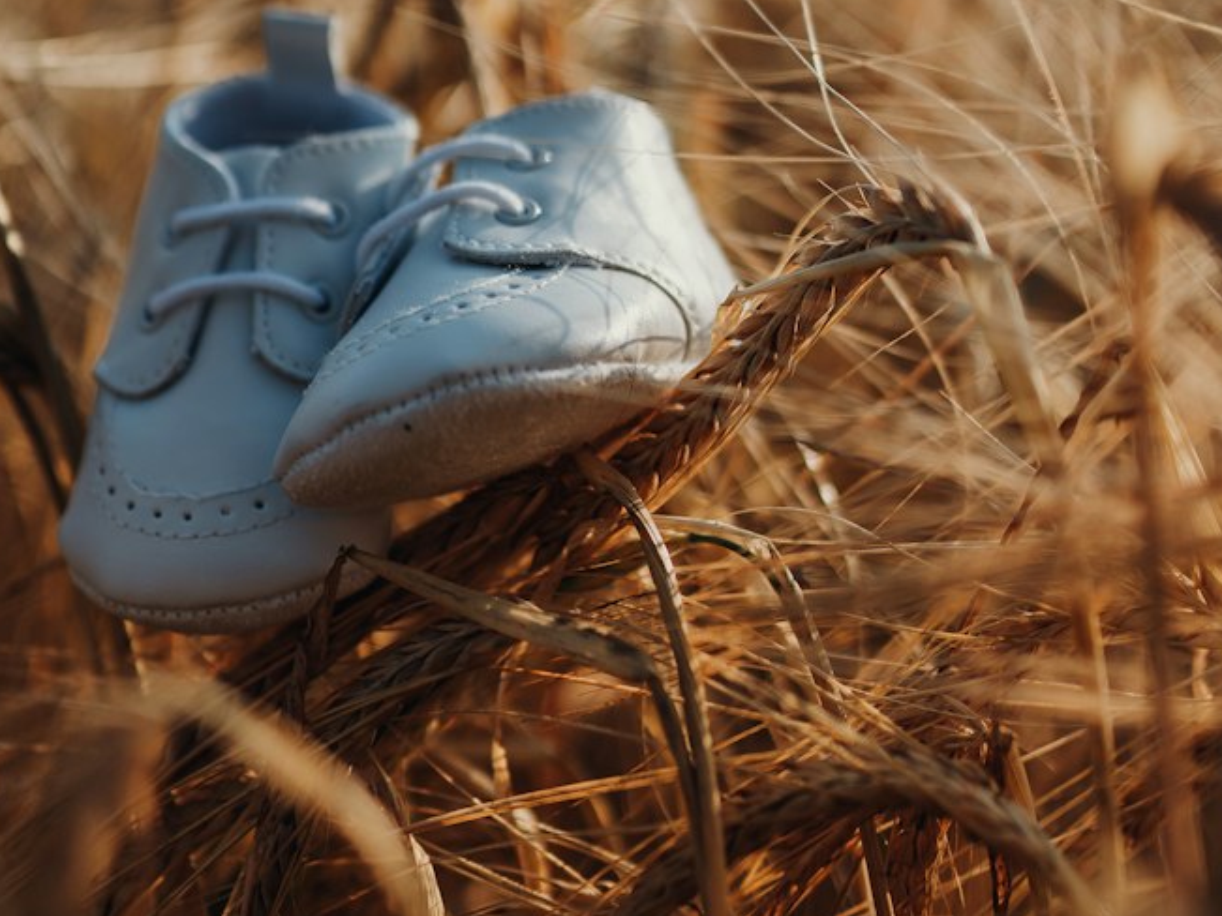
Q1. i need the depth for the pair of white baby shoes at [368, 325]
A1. 12.9 inches

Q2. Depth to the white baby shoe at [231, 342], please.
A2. 14.4 inches

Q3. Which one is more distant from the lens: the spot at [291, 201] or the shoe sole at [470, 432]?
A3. the spot at [291, 201]

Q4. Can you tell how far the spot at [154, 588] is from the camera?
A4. 13.1 inches

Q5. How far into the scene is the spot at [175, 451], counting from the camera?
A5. 13.6 inches

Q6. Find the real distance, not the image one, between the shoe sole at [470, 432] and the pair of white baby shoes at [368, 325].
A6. 1.1 inches

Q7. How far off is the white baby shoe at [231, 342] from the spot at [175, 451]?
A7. 1.1 inches

